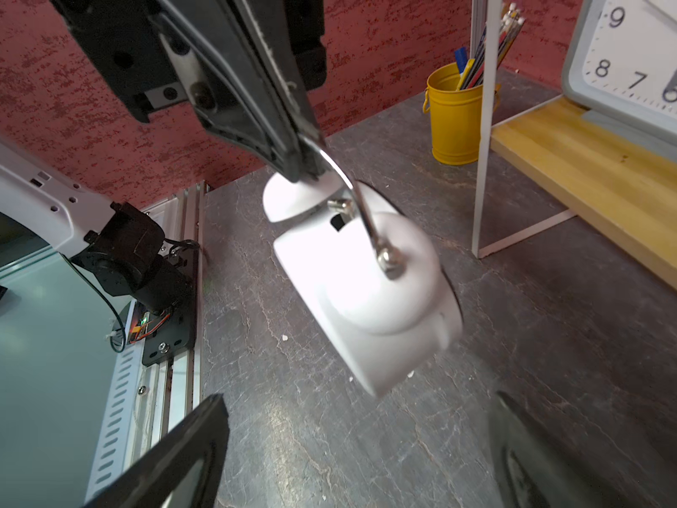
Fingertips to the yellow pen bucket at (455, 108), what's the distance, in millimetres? 423
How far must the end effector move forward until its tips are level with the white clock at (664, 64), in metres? 0.146
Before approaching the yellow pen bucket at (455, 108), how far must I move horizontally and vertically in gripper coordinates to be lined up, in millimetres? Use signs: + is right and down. 144, -73
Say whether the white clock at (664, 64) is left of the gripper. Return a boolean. False
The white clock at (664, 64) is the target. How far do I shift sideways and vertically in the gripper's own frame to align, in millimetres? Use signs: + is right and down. 193, -104
